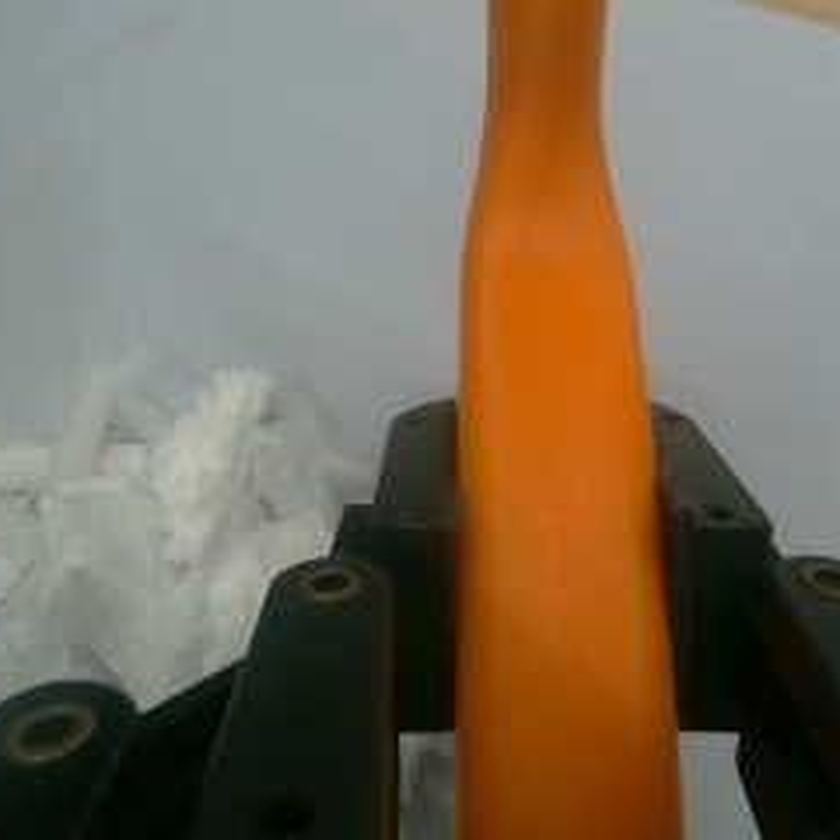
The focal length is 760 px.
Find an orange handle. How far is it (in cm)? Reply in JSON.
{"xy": [568, 768], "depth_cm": 7.2}
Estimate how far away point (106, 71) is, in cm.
28.6
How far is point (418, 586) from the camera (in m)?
0.078
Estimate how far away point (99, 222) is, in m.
0.241
